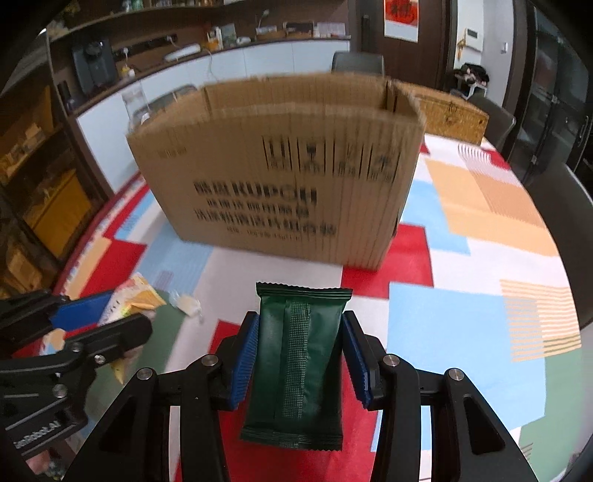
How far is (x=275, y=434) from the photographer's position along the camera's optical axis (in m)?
0.085

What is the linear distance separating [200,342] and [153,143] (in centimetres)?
17.8

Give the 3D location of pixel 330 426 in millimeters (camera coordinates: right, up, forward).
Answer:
(15, -82, 87)

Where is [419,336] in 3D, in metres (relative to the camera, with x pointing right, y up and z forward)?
(0.107, -0.072, 0.176)

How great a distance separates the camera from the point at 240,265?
0.235 metres

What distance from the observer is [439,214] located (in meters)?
0.262

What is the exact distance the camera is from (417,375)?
0.214ft

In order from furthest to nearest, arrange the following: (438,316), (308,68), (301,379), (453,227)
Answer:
1. (308,68)
2. (453,227)
3. (438,316)
4. (301,379)

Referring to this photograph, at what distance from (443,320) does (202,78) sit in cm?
167.7

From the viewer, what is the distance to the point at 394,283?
0.688 ft

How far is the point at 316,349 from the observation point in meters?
0.108

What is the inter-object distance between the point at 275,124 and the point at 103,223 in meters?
0.400

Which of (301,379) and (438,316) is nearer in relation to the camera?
(301,379)

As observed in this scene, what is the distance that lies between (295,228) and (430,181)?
0.841ft

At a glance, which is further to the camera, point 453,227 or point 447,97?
point 447,97

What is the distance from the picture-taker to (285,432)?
8.6 cm

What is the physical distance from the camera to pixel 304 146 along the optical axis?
125mm
